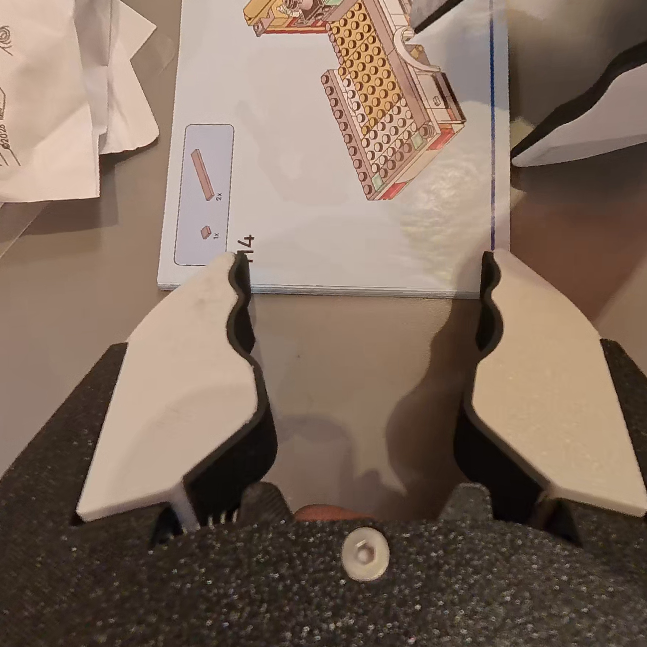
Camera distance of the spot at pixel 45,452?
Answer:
2.9 inches
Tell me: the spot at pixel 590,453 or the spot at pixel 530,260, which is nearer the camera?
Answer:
the spot at pixel 590,453
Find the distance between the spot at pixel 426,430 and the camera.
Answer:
5.6 inches
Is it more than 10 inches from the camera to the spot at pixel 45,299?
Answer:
no
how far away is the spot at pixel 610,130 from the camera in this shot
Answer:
4.1 inches
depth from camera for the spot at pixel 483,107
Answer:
5.4 inches
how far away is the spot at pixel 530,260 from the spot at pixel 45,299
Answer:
7.1 inches
